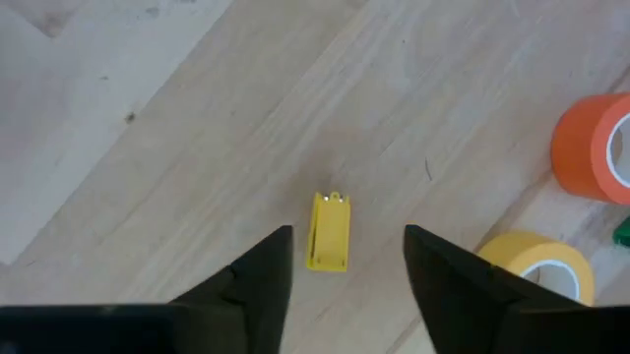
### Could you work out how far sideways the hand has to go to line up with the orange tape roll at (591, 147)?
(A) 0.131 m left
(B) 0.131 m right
B

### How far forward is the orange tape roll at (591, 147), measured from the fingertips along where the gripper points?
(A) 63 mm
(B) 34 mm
A

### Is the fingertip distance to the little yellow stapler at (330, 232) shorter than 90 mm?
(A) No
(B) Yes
B

